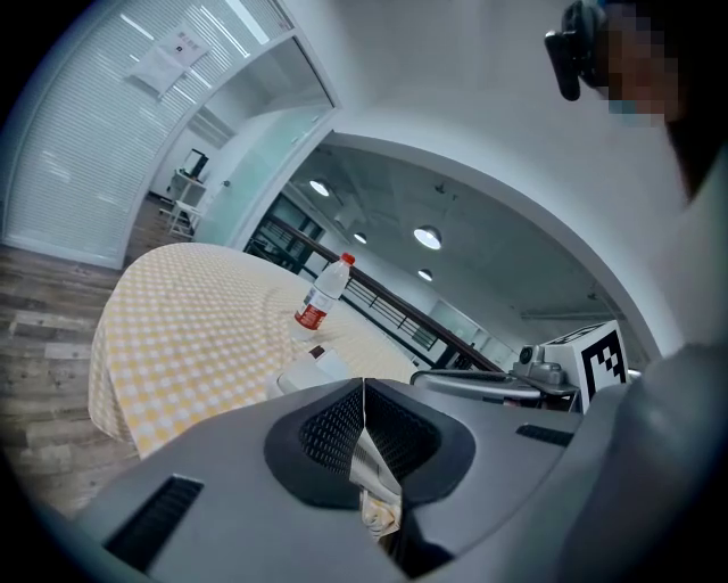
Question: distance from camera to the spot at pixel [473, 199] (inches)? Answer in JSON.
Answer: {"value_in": 102.5}

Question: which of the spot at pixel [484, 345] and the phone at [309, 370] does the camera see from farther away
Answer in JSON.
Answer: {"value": "spot at pixel [484, 345]"}

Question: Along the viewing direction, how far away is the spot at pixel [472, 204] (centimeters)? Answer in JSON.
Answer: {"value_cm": 271.6}

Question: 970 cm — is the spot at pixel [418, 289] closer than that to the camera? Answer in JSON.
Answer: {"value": true}

